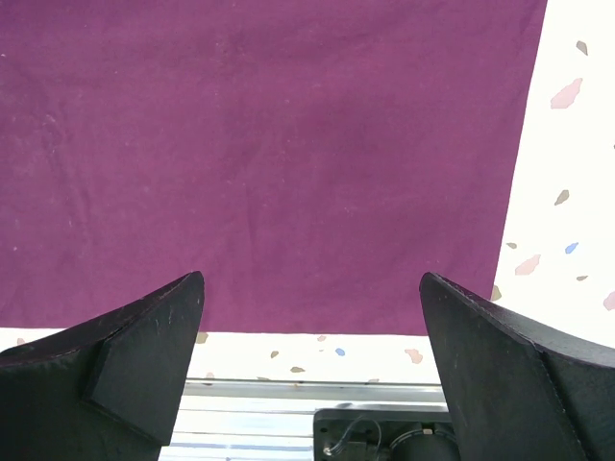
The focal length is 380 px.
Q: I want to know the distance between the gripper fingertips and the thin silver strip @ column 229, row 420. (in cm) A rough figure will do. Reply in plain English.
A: Distance from the claw tips to the thin silver strip @ column 229, row 420 is estimated at 27 cm.
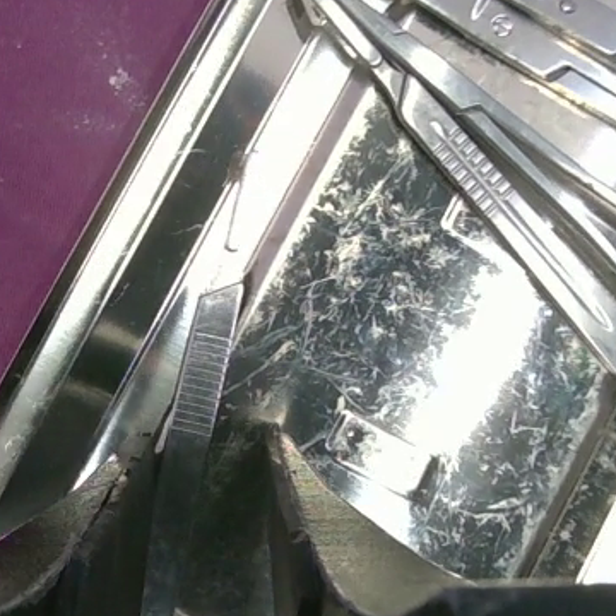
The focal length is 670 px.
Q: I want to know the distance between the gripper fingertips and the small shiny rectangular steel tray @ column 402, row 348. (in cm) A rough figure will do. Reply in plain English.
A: Distance from the claw tips to the small shiny rectangular steel tray @ column 402, row 348 is estimated at 5 cm.
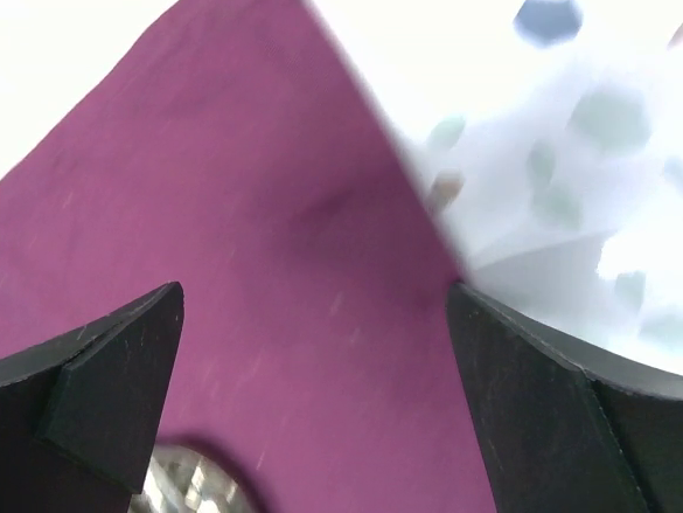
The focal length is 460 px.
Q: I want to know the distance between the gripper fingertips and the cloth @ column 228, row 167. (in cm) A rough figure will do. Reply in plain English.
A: Distance from the claw tips to the cloth @ column 228, row 167 is estimated at 6 cm.
